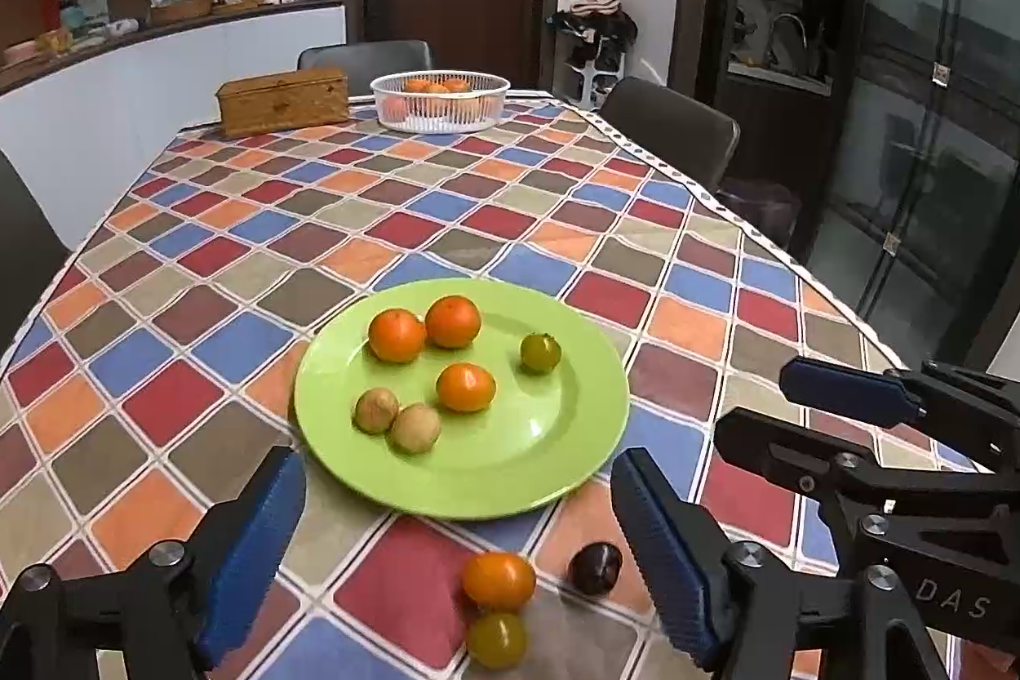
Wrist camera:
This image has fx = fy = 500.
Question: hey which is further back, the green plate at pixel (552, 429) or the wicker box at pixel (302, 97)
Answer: the wicker box

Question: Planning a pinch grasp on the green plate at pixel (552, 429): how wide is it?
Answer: 21.5 cm

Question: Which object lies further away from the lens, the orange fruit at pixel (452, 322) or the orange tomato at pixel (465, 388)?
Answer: the orange fruit

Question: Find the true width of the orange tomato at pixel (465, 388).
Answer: 3.7 cm

